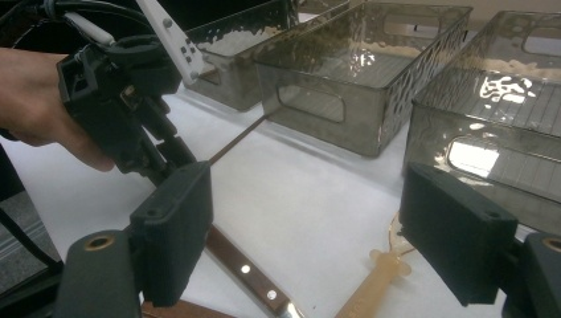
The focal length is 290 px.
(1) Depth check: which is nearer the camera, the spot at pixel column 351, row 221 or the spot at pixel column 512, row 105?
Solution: spot at pixel column 351, row 221
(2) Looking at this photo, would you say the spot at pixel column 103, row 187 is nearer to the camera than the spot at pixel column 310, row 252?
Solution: no
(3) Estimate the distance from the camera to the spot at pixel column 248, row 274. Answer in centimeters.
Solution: 20.1
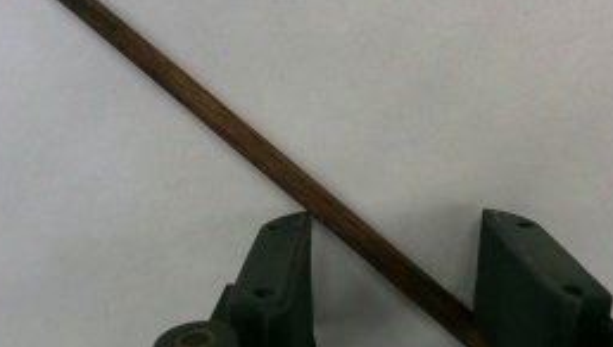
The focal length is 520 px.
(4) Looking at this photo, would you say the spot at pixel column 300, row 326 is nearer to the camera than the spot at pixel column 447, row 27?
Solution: yes
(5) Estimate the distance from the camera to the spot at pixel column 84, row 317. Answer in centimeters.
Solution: 11.1
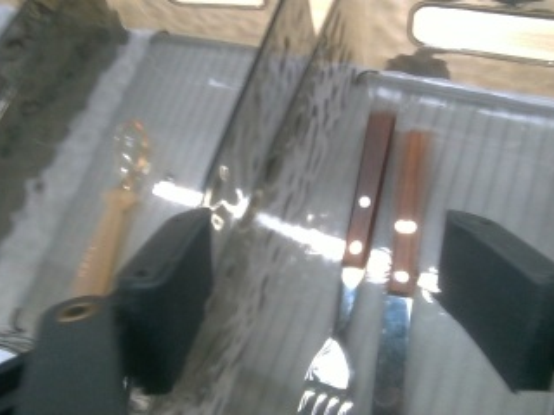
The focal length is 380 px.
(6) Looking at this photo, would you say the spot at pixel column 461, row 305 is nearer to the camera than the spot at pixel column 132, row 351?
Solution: no
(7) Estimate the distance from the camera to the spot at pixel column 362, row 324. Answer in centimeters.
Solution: 20.4
